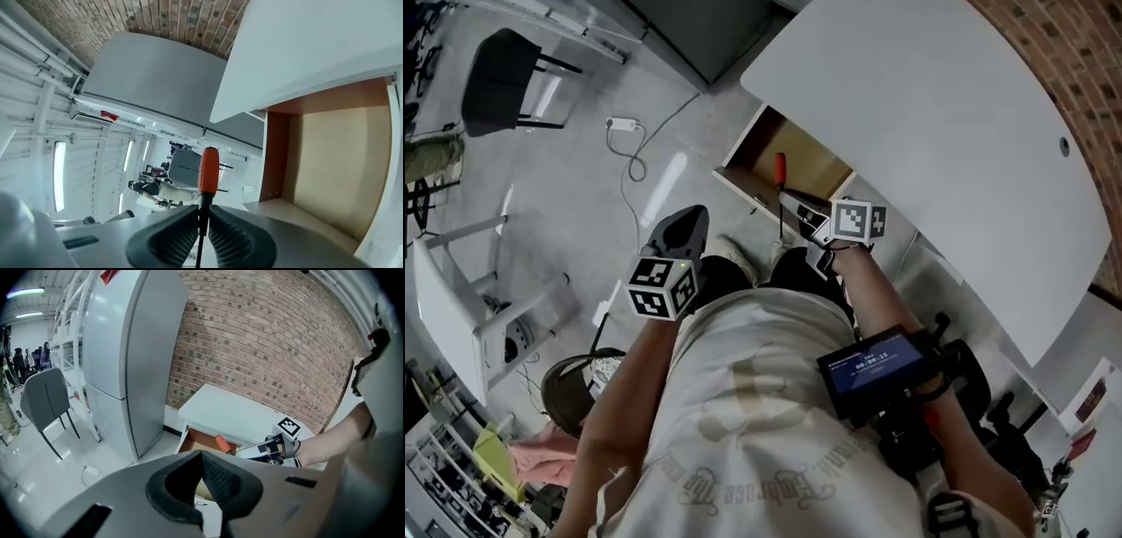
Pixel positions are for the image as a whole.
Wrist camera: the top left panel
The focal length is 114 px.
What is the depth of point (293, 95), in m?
0.086
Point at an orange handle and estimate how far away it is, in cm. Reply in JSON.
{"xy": [208, 170], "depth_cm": 12.3}
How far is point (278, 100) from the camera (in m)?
0.105
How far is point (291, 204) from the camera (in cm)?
27.8
